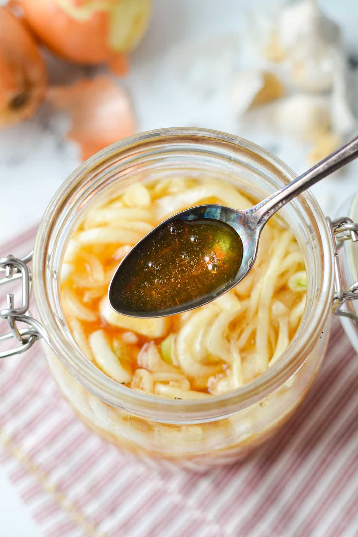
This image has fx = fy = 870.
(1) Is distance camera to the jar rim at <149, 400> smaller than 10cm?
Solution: No.
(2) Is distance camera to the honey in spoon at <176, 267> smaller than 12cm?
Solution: No.
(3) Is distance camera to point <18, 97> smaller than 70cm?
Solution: Yes.
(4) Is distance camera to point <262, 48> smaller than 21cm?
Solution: No.
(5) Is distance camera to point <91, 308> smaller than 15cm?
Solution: No.
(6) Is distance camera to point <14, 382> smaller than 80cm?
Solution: Yes.
